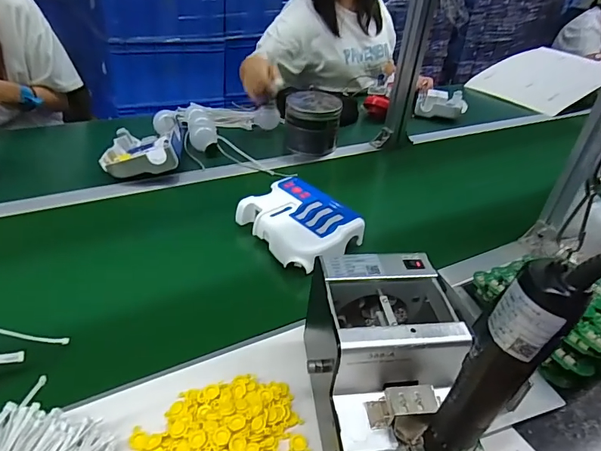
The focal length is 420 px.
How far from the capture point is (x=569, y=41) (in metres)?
1.758

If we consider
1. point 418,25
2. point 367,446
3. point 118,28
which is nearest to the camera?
point 367,446

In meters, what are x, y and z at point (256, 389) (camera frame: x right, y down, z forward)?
(-0.048, 0.179, 0.462)

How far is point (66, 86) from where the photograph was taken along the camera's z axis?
1105 millimetres

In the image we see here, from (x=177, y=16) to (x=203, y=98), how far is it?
0.366 m

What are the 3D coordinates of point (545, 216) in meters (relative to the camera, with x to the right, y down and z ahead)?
(0.429, -0.017, 0.738)

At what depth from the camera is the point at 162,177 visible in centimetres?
86.0

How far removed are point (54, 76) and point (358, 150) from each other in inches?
31.29

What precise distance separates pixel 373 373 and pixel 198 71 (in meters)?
1.839

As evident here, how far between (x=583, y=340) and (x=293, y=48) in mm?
1048

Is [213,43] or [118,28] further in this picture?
[213,43]

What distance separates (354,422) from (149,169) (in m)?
0.617

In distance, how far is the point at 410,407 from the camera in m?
0.364

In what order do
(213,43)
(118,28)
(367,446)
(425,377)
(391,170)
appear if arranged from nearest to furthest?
(367,446)
(425,377)
(391,170)
(118,28)
(213,43)

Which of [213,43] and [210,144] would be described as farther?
[213,43]

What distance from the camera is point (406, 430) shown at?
0.364 m

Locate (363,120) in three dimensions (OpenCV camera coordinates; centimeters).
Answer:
(17.9, -29.8, 119.8)

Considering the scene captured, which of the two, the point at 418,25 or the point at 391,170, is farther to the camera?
the point at 391,170

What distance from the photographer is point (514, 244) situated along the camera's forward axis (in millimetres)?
755

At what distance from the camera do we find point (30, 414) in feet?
1.321

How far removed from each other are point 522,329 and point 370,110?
1028mm

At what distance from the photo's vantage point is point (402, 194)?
3.443 ft

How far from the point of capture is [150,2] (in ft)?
5.684
